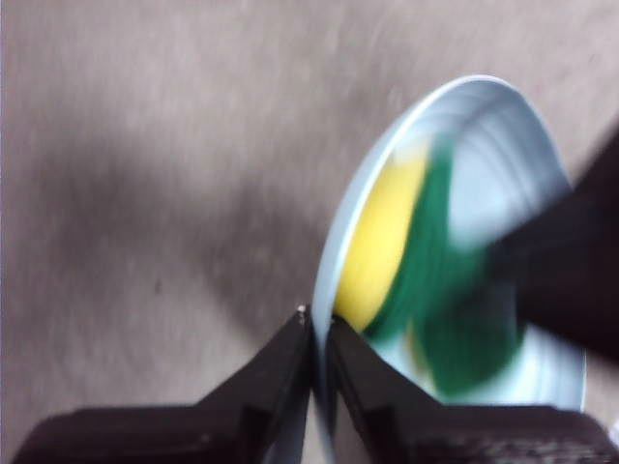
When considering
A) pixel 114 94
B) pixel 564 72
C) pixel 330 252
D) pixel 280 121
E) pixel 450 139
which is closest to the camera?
pixel 330 252

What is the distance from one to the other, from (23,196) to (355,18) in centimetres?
29.6

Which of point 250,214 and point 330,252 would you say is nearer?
point 330,252

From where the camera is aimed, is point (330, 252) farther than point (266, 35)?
No

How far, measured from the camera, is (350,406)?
0.083m

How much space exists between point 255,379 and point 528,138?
16.4cm

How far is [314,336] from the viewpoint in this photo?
117mm

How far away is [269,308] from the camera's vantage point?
0.279m

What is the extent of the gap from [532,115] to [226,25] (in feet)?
0.816

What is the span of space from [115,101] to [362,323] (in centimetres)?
23.6

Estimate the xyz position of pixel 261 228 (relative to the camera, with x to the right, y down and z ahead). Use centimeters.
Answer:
(-3.7, -0.3, 29.4)

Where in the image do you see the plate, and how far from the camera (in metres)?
[503,127], 0.185 metres

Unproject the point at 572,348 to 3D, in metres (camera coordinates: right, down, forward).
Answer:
(0.090, 0.041, 0.156)

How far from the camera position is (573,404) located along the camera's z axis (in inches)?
7.64

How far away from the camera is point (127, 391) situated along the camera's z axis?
0.240 m

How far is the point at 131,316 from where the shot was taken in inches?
9.90

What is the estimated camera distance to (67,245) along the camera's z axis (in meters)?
0.253

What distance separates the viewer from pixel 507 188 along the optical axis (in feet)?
0.649
